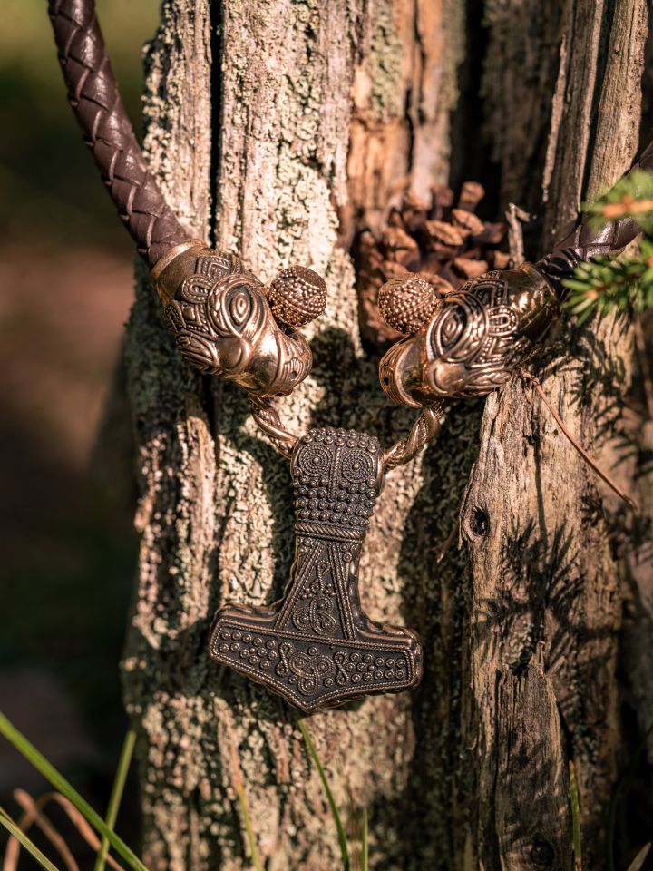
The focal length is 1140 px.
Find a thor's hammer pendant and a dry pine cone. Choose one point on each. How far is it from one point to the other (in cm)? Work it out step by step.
Thor's hammer pendant: at (323, 591), depth ~ 17.9 cm
Dry pine cone: at (426, 256), depth ~ 19.8 cm
Gap in the image plane ~ 5.8 cm
Depth gap = 19.8 - 17.9 = 1.9 cm
Total distance = sqrt(gap in the image plane**2 + depth gap**2) = sqrt(5.8**2 + 1.9**2) = 6.1 cm
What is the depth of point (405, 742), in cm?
19.8
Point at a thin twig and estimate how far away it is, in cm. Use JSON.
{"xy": [575, 443], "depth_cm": 18.2}
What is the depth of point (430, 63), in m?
0.211
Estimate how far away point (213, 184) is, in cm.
19.3
